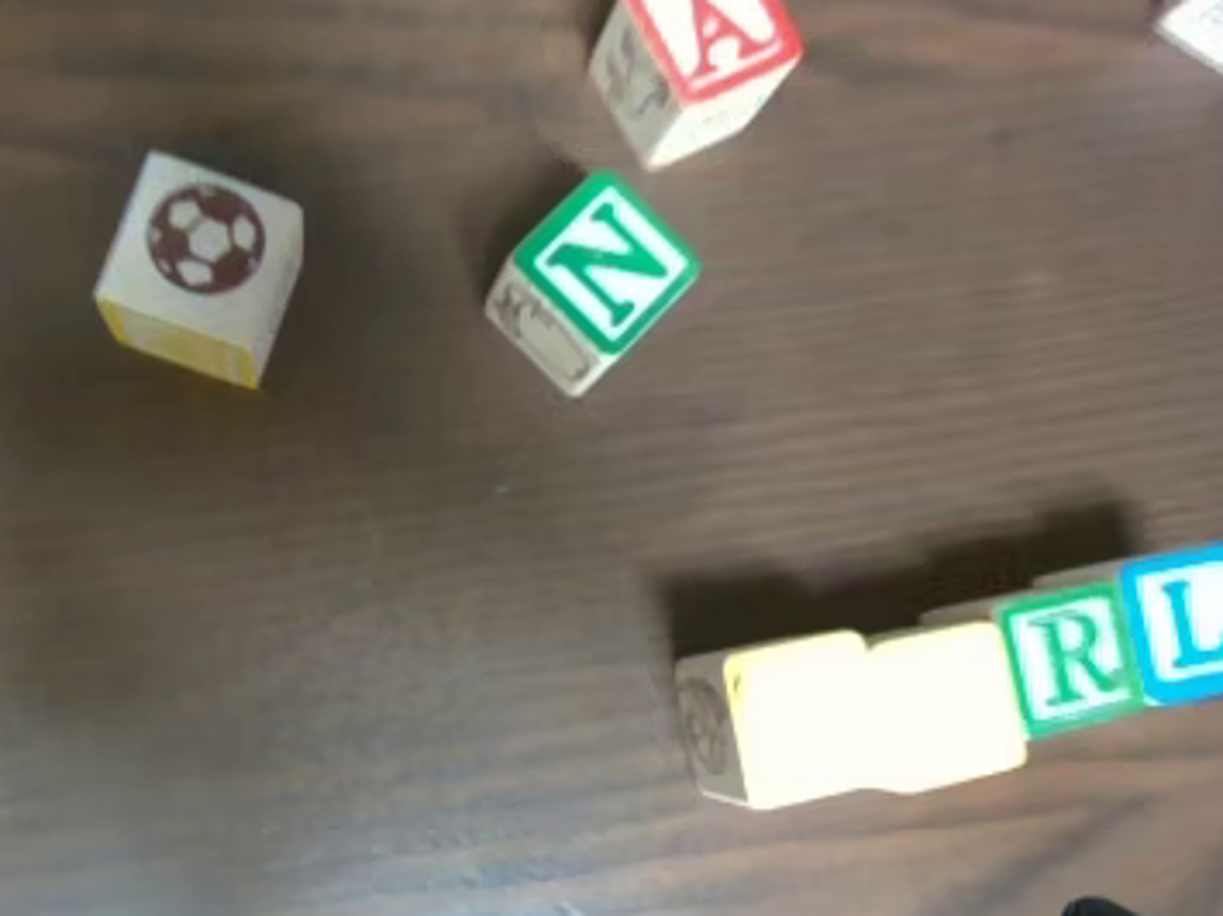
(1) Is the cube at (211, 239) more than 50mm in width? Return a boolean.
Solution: False
